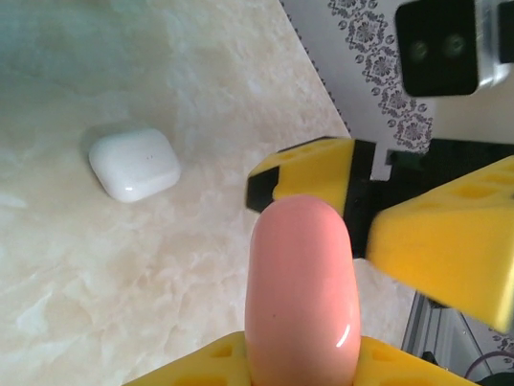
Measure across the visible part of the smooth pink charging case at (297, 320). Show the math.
Real span ≈ 2.1 cm
Opposite edges: (245, 320), (360, 320)
Span in pixels = 360 − 245 = 115 px
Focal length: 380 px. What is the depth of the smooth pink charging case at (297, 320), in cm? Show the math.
Distance from the camera = focal length × real span / span in pixels = 380 × 2.1 / 115 = 6.9 cm
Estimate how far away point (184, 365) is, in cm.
7.5
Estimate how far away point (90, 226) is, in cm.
22.8
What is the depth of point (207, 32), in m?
0.39
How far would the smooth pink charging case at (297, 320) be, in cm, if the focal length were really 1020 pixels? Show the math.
Distance from the camera = focal length × real span / span in pixels = 1020 × 2.1 / 115 = 18.6 cm
